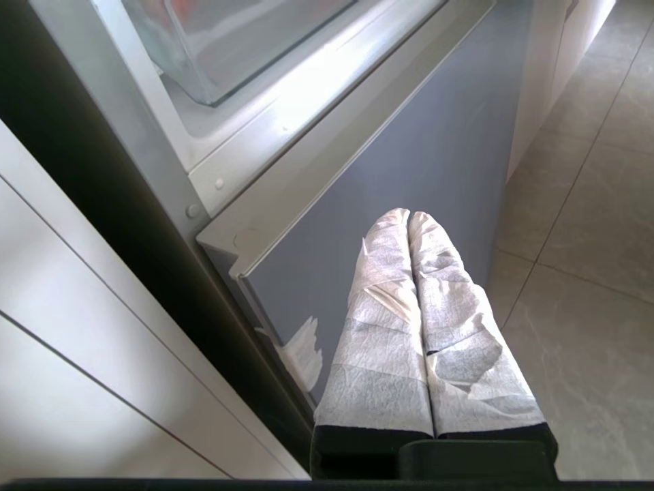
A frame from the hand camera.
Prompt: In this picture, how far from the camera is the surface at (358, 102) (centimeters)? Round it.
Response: Estimated at 39 centimeters.

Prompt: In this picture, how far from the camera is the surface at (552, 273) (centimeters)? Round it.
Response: Estimated at 114 centimeters.

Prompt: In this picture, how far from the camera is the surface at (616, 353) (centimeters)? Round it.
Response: Estimated at 97 centimeters.

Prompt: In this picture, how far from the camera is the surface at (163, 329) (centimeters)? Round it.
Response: Estimated at 31 centimeters.

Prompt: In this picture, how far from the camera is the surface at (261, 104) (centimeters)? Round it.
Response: Estimated at 33 centimeters.

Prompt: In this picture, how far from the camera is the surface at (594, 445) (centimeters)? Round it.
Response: Estimated at 86 centimeters.

